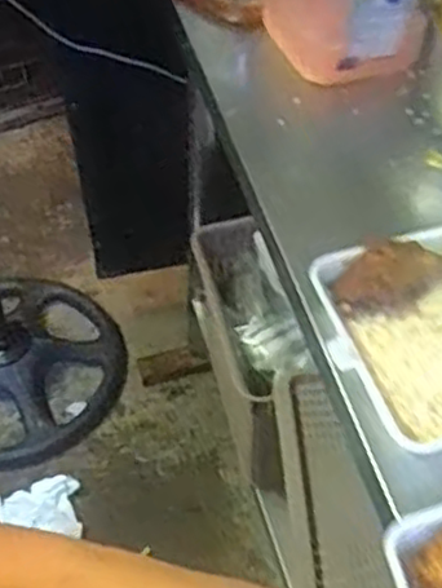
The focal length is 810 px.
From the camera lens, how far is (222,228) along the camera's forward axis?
1.131 meters

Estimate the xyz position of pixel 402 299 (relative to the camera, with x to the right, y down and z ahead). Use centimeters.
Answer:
(14.0, 0.4, 62.0)

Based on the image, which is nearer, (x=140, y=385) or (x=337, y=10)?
(x=337, y=10)

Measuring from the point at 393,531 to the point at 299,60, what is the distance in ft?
1.746

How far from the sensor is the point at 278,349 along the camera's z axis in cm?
104.6

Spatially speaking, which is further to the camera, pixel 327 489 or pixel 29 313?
pixel 29 313

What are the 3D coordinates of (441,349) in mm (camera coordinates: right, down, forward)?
(162, 41, 588)

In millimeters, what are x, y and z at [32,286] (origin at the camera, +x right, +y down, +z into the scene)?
(-360, -16, 1602)

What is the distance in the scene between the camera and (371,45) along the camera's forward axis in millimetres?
801

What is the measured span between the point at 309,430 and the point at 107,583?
1.909 feet

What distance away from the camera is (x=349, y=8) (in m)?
0.771

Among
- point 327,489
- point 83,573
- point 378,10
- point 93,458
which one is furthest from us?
point 93,458

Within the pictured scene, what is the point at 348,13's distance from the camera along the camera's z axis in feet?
2.538

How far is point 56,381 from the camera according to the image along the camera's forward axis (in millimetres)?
1467

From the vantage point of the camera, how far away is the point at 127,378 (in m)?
1.506

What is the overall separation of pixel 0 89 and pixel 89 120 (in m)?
0.460

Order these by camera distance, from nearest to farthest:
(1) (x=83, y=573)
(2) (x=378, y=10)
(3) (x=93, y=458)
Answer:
(1) (x=83, y=573) → (2) (x=378, y=10) → (3) (x=93, y=458)

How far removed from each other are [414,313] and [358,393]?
3.21 inches

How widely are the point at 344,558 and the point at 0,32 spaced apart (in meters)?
1.324

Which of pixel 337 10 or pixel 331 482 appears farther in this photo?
pixel 331 482

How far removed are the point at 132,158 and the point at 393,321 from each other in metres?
0.939

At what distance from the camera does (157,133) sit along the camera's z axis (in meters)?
1.450

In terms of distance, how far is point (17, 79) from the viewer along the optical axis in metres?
1.815
